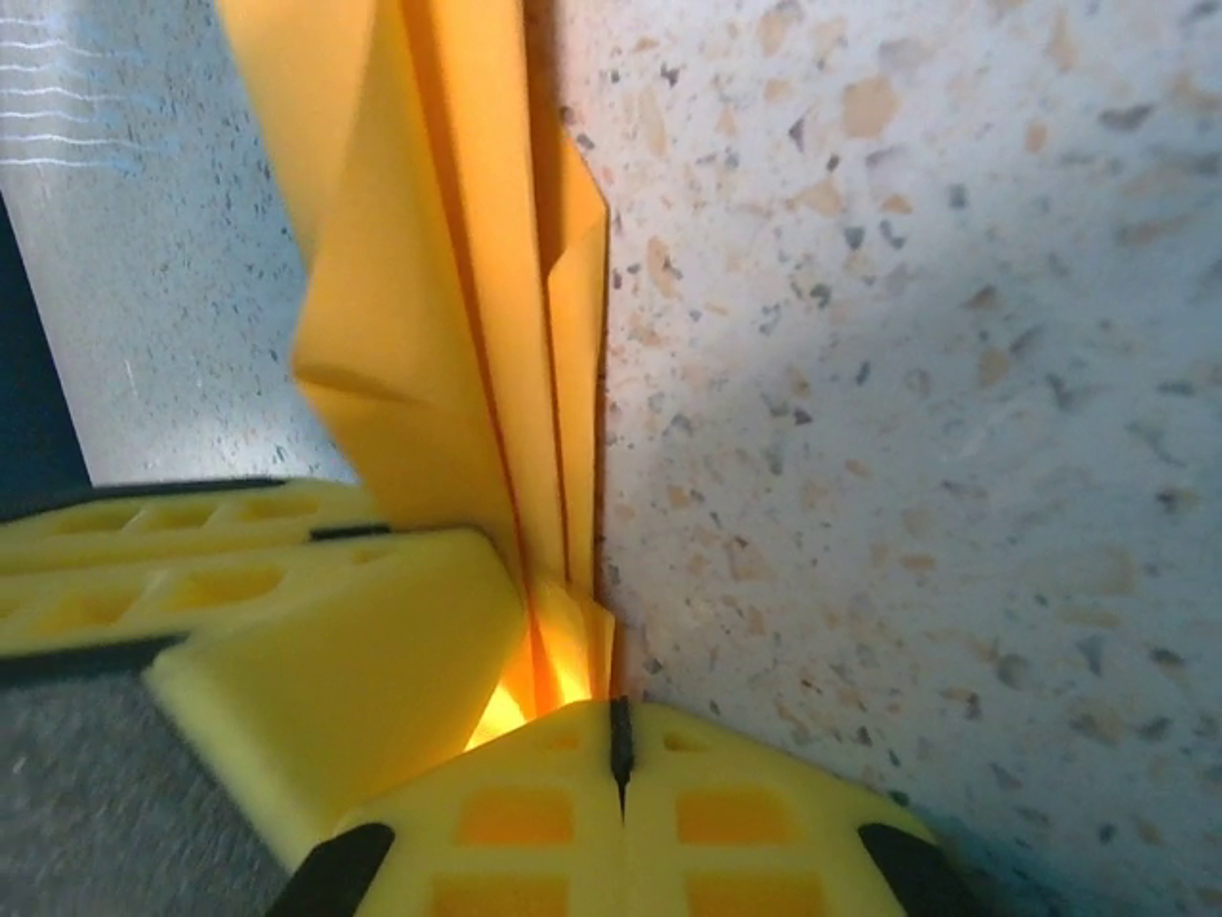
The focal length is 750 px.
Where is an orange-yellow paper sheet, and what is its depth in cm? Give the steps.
Position in the image: (447, 211)
Edge pixels: (296, 375), (601, 313)
Span in the image = sqrt((601 - 296)**2 + (375 - 313)**2) = 311 px
True span ~ 3.5 cm
Depth = focal length * true span / span in the image = 750 * 3.5 / 311 = 8.4 cm
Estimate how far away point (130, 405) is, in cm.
34.3
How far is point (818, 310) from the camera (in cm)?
6.1
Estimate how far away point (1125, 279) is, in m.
0.04
